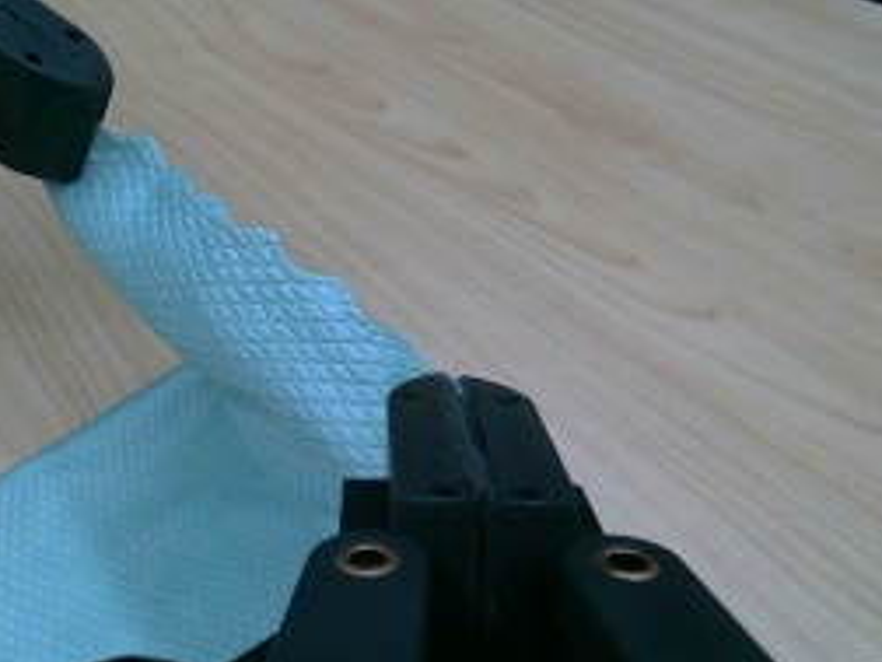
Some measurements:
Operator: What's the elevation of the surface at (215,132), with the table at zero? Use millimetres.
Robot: roughly 0 mm
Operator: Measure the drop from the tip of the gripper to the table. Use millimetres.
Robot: roughly 82 mm
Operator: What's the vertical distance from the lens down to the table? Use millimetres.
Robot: roughly 174 mm
